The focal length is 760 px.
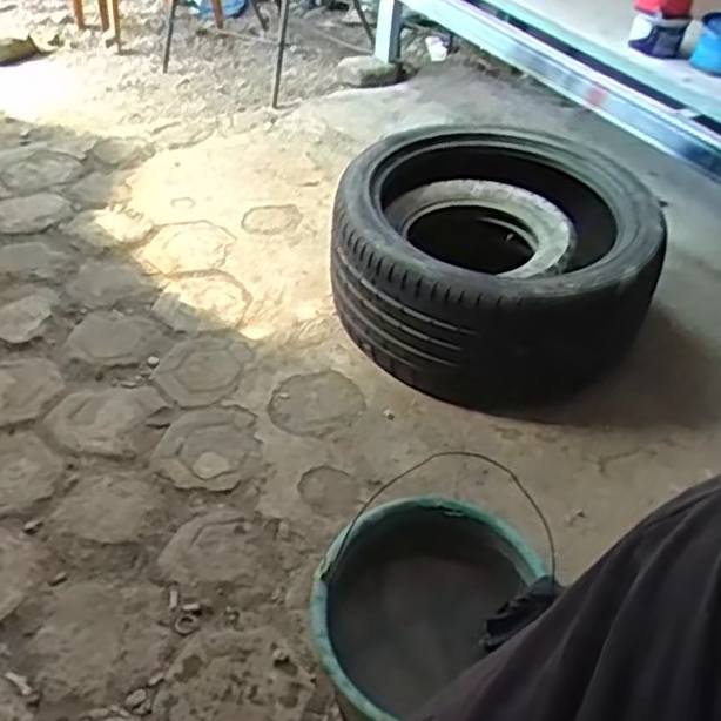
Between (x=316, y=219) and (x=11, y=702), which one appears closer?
(x=11, y=702)

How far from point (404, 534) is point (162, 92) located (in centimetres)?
189.5

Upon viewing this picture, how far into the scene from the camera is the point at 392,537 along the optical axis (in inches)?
37.85

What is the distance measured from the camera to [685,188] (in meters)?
1.70

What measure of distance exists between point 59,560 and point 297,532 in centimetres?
35.1

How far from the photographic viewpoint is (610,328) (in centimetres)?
127.2

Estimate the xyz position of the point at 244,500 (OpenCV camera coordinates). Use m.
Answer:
(-0.184, 0.223, 1.215)

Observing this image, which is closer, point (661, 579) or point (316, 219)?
point (661, 579)

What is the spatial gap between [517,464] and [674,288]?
0.56 metres

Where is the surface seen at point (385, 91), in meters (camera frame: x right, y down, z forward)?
(0.072, -0.766, 2.170)

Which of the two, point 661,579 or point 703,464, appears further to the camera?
point 703,464

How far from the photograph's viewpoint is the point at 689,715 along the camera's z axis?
0.741 feet

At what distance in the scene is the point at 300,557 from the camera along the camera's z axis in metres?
1.14

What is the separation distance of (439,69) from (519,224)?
0.95 m

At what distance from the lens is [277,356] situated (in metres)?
1.44

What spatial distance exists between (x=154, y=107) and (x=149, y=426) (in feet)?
4.44

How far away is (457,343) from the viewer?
127.9 cm

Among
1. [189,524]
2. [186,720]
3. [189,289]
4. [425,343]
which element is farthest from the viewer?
[189,289]

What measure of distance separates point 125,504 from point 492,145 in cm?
97.5

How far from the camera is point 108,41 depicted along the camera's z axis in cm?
258.8

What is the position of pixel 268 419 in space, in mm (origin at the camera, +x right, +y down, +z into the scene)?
(-160, 103, 1327)

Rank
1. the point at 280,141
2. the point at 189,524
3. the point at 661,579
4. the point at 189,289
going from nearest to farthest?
the point at 661,579
the point at 189,524
the point at 189,289
the point at 280,141

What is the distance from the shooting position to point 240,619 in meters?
1.07
